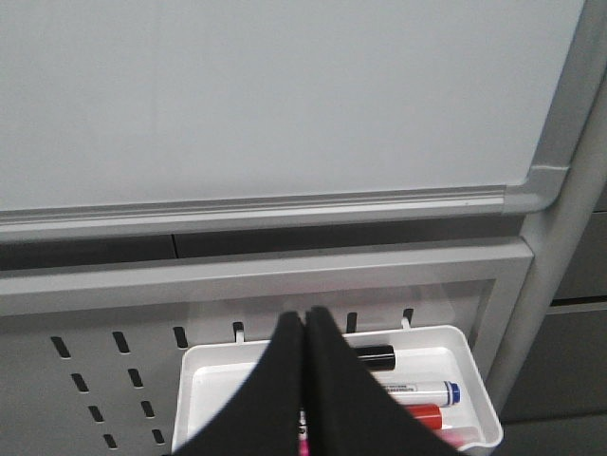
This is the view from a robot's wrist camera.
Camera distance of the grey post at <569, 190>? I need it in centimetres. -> 28.2
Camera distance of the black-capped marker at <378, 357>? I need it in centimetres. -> 34.9
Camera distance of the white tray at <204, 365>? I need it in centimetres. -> 35.8
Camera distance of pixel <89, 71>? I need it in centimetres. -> 23.0
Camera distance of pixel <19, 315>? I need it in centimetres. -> 30.6
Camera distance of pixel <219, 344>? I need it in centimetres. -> 34.8
